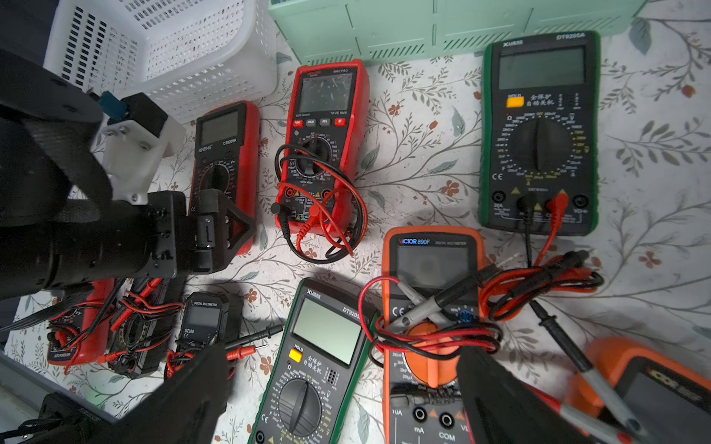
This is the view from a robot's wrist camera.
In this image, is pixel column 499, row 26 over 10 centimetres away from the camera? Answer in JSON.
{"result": true}
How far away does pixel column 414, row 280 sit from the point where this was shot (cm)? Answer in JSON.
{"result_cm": 21.5}
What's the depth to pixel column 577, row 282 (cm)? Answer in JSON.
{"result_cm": 18.9}
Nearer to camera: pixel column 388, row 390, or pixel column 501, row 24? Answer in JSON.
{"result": "pixel column 388, row 390"}
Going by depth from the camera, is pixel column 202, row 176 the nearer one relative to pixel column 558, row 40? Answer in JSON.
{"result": false}
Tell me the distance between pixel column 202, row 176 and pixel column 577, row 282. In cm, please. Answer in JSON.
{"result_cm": 40.9}
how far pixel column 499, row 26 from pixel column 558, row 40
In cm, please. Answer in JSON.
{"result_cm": 5.3}
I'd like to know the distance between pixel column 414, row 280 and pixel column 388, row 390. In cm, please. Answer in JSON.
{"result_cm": 8.7}
